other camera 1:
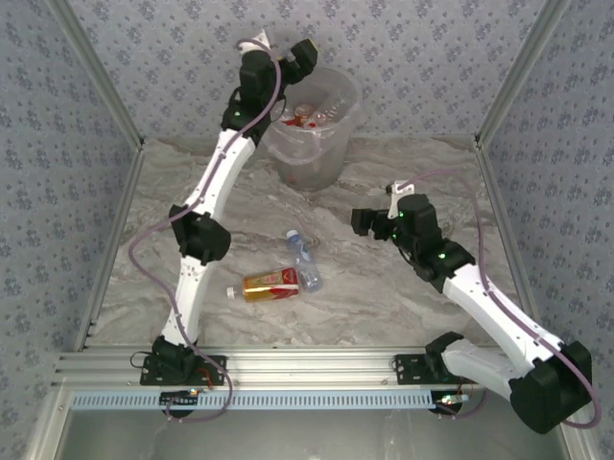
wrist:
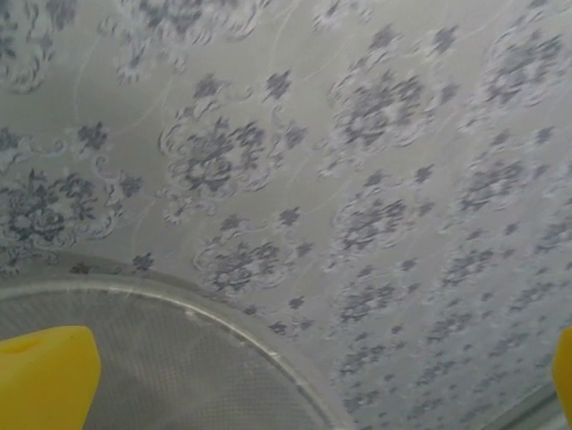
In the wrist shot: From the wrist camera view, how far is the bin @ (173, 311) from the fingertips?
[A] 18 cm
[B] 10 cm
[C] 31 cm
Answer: A
